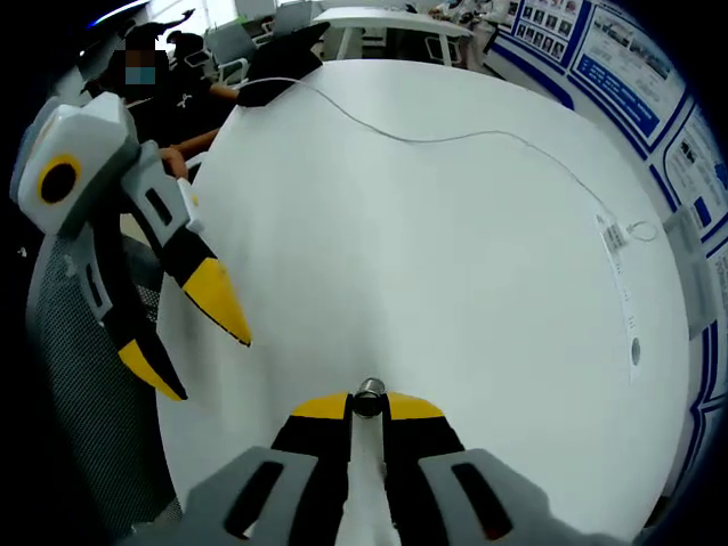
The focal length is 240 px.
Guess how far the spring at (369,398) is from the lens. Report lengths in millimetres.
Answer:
Estimated at 112 millimetres.
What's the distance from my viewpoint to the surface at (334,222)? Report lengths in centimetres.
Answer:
Roughly 21.6 centimetres from the viewpoint.
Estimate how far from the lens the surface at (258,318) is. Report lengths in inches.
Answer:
Roughly 7.2 inches.
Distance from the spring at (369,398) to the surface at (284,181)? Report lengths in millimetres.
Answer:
It's about 224 millimetres.
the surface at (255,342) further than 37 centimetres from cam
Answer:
No
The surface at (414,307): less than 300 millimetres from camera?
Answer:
Yes
